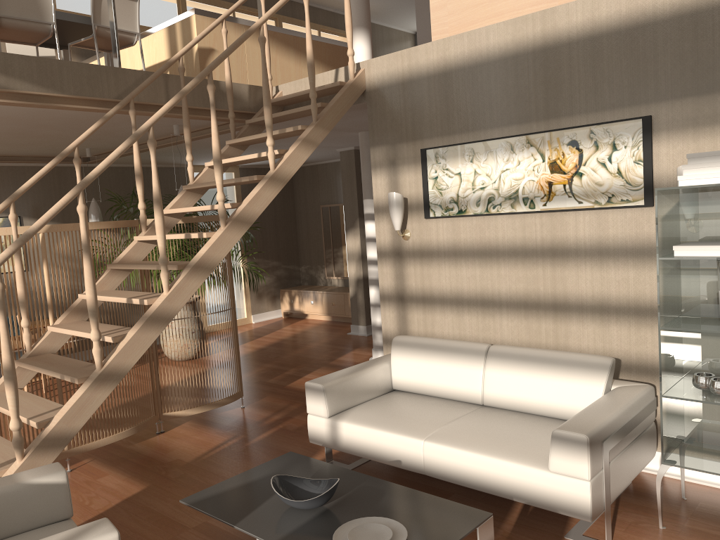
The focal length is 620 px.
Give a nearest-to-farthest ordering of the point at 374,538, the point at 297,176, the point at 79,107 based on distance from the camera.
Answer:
the point at 374,538 < the point at 79,107 < the point at 297,176

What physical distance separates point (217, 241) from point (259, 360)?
3.56m

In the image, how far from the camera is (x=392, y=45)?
1205 cm

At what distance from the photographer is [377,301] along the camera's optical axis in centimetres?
652

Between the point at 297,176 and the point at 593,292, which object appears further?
the point at 297,176

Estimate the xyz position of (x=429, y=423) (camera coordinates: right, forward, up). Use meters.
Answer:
(0.38, 3.44, -0.85)

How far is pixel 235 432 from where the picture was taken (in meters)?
4.69

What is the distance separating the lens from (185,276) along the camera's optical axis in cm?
353

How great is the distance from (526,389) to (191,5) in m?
7.54

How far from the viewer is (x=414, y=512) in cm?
265

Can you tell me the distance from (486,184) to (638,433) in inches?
69.5

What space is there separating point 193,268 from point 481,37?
231 centimetres

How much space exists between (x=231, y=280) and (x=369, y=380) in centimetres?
175

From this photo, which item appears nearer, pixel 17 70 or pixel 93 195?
pixel 17 70

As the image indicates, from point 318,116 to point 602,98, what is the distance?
1.86 m

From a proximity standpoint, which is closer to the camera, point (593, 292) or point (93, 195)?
point (593, 292)

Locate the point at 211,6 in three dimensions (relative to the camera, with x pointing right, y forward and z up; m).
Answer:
(-2.13, 8.93, 3.77)

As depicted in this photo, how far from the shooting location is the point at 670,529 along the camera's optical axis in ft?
9.65

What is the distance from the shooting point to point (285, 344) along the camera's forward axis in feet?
25.7

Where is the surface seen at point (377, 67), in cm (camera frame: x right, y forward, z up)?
(13, 457, 148)

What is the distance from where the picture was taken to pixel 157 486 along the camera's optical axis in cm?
381

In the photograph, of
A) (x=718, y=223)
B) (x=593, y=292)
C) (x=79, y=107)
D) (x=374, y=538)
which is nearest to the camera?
(x=374, y=538)

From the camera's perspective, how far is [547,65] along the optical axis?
3715 mm
